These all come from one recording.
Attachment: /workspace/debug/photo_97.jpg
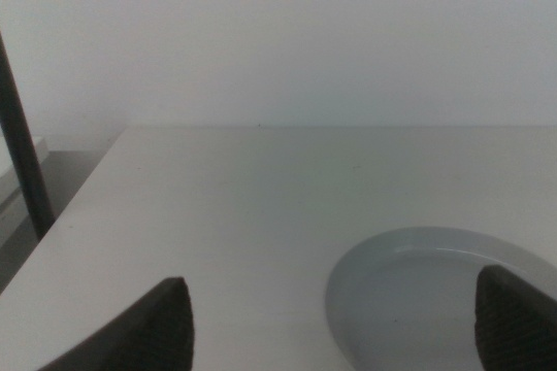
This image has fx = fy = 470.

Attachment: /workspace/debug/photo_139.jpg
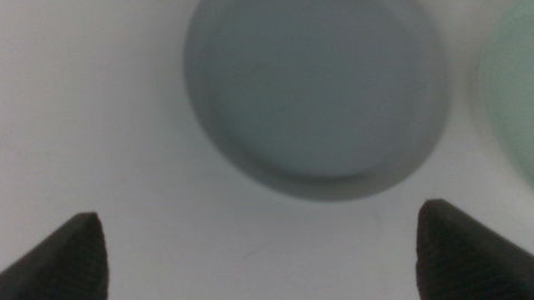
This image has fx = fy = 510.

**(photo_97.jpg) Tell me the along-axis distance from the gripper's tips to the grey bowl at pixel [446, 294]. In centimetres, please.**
Roughly 19.6 cm ahead of the tips.

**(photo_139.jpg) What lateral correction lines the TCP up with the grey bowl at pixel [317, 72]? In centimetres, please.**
Roughly 4.3 cm right for the grey bowl at pixel [317, 72].

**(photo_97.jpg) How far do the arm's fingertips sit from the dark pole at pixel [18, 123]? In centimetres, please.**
Close to 36.4 cm.

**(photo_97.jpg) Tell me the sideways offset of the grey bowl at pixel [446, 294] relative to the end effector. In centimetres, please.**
Looks like 8.8 cm right.

